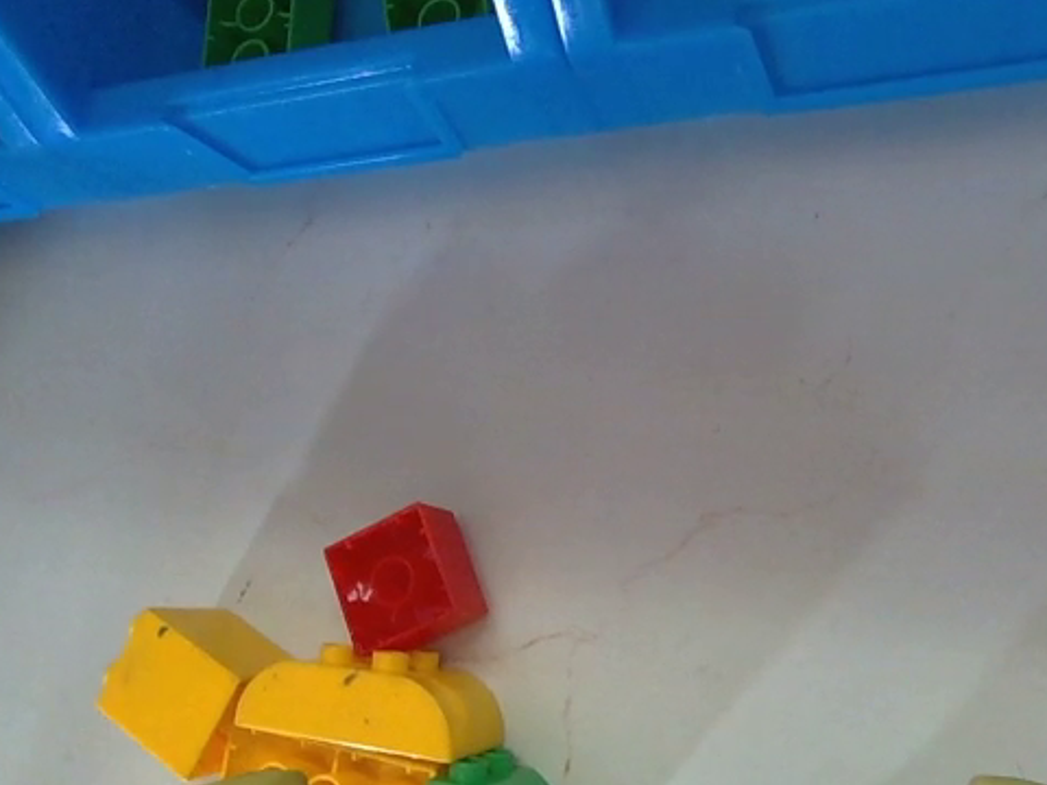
If the robot picked up the yellow block seen at [177, 683], would it need to carry it left or right to reach the red brick seen at [406, 576]? Format: JSON
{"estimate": "right"}
As the frame is displayed, does the rounded yellow brick seen at [369, 740] sit down or up from the red brick seen at [406, 576]? Format: JSON
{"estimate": "down"}
Look at the yellow block seen at [177, 683]: is the rounded yellow brick seen at [369, 740] to its left or its right in the photo? Format: JSON
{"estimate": "right"}
Given a maximum jaw aperture of 2 centimeters, is the red brick seen at [406, 576] too wide to be grasped between the jaws? Format: JSON
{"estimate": true}
Quick one: the rounded yellow brick seen at [369, 740] wider than 1.3 centimeters? Format: JSON
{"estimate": true}
